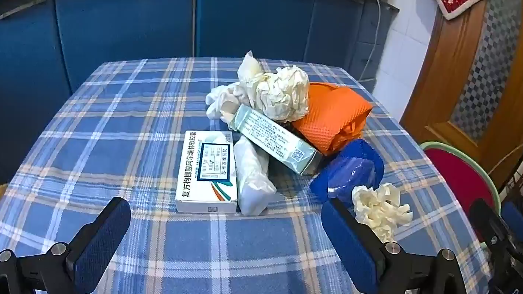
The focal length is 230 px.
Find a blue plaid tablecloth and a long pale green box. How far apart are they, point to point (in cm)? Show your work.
Blue plaid tablecloth: pixel (121, 139), depth ≈ 24.7 cm
Long pale green box: pixel (275, 139), depth ≈ 19.1 cm
Difference in the image plane ≈ 16.4 cm
Depth difference = 24.7 − 19.1 = 5.6 cm
Straight-line distance = √(difference in the image plane² + depth difference²) = √(16.4² + 5.6²) = 17.3 cm
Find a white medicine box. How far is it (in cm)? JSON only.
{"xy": [206, 172], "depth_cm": 19.4}
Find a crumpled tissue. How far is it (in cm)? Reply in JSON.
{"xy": [379, 210], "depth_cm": 14.5}
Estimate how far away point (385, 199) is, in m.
0.146
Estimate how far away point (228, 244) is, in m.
0.160
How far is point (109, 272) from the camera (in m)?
0.130
